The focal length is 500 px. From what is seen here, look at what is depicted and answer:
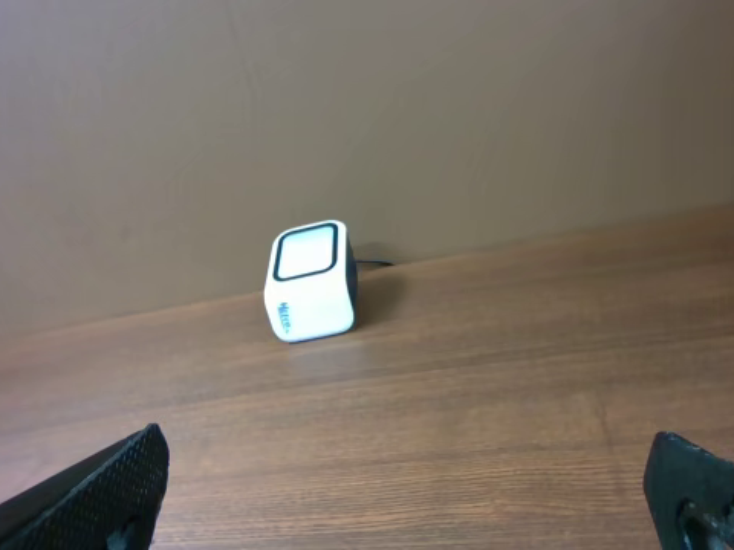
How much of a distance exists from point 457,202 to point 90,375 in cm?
47.9

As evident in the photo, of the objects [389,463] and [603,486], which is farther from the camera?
[389,463]

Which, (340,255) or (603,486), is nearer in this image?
(603,486)

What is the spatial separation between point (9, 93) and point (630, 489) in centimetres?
73.3

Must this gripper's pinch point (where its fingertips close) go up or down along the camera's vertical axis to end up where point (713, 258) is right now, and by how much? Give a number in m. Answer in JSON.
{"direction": "up", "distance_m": 0.050}

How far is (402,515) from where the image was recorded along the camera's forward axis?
0.30m

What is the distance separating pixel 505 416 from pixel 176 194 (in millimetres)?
488

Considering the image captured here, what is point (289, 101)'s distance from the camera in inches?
22.14

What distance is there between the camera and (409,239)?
0.62 m

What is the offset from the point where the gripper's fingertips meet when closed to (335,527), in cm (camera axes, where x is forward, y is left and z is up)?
(21.5, 2.7, -12.3)

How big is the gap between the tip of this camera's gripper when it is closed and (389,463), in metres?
0.27

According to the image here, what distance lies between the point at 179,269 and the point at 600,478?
0.58 metres

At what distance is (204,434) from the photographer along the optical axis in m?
0.44

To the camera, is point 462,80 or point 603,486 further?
point 462,80

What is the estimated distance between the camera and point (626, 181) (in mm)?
547

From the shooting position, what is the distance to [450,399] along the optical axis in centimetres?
38.4

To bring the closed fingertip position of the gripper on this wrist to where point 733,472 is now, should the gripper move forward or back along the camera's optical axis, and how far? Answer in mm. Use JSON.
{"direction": "back", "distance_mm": 25}

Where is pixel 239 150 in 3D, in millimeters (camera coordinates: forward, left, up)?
(600, 150, 148)

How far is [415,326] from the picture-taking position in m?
0.50

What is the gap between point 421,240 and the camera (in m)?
0.62

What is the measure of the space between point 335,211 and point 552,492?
1.383 feet

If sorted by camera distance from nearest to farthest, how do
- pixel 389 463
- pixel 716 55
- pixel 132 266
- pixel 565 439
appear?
pixel 565 439 → pixel 389 463 → pixel 716 55 → pixel 132 266

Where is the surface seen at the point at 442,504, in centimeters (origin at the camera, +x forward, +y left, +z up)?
(30.0, -4.7, -14.1)

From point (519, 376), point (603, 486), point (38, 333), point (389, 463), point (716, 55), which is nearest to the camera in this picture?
point (603, 486)

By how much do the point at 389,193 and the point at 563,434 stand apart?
1.182 ft

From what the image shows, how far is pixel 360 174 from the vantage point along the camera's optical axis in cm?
59.3

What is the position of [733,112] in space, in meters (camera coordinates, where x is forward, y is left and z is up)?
(0.495, -0.391, 0.174)
